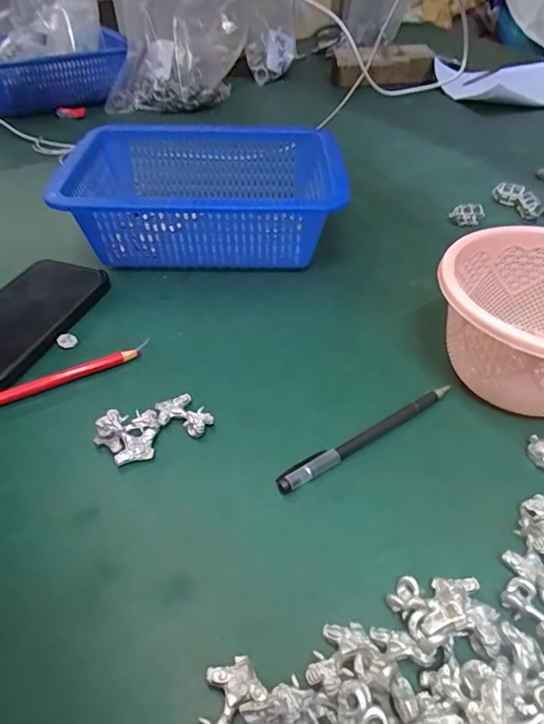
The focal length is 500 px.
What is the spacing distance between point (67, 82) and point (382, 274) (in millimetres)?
567

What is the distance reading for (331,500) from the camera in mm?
312

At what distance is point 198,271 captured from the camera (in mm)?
485

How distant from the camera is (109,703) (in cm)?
23.2

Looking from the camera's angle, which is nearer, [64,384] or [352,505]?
[352,505]

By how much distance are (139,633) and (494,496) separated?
0.221 m

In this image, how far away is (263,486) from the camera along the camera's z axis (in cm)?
31.9

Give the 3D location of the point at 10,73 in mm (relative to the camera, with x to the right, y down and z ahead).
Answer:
(-343, -378, 660)

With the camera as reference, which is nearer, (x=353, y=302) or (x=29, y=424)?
(x=29, y=424)

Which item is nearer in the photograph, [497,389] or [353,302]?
[497,389]

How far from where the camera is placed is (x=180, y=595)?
0.883ft

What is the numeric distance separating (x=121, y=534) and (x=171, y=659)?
7.8 cm

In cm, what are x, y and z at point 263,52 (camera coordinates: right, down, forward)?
(-1.6, -55.5, 90.2)

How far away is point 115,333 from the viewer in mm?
417

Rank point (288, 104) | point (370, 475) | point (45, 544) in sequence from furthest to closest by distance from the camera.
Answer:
point (288, 104) > point (370, 475) > point (45, 544)

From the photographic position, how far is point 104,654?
246 millimetres

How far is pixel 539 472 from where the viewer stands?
328 mm

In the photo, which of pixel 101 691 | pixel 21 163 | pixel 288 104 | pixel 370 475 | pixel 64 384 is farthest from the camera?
pixel 288 104

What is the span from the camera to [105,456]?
0.334 metres

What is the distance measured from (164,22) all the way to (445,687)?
36.25 inches

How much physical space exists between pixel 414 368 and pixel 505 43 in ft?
5.339

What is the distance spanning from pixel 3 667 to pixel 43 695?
26 mm

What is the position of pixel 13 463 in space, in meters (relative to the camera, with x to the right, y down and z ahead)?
(-0.167, 0.065, 0.325)
